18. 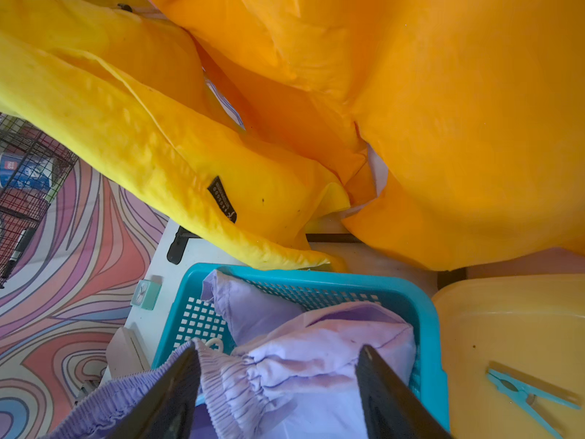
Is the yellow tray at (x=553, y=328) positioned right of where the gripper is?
Yes

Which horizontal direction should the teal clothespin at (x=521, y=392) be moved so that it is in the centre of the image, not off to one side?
Left

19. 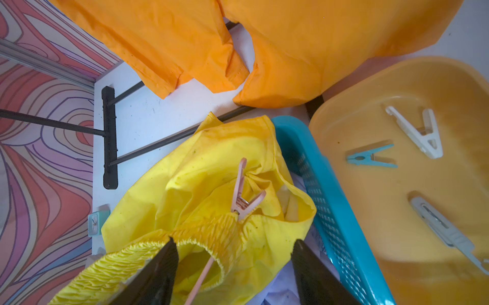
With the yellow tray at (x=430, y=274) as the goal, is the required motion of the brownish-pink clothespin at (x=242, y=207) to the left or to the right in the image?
Right

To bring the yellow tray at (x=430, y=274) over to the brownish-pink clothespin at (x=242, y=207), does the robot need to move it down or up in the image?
Up

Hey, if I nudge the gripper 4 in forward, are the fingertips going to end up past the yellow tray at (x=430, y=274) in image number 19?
Yes

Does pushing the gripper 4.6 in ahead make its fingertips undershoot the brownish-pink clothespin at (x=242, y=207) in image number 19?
No

